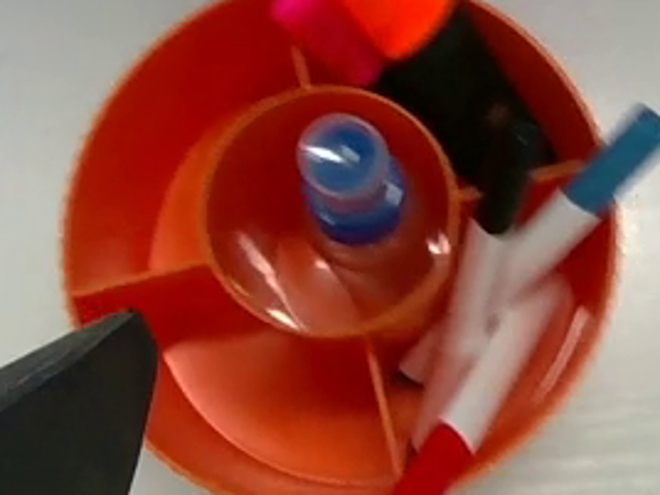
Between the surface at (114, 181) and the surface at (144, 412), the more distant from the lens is the surface at (114, 181).
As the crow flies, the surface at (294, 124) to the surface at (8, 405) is 16.0 cm.
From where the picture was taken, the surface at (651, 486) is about 32.8 cm away.
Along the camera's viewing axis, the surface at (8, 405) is 10.9 cm out.
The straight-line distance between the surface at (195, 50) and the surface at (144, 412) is 15.7 cm.
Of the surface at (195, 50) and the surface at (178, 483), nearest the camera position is the surface at (195, 50).
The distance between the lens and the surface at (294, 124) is 26.0 cm.
